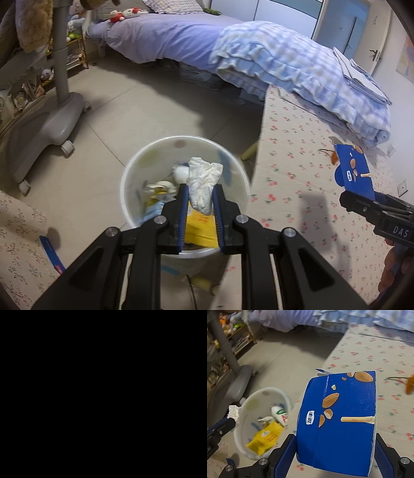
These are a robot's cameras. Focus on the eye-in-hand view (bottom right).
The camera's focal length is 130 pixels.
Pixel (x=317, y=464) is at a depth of 3.6 inches.
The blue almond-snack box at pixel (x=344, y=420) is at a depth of 3.7 inches.
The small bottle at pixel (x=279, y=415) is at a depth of 13.6 inches.
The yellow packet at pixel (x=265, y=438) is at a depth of 11.2 inches.
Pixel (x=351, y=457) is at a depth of 3.2 inches.
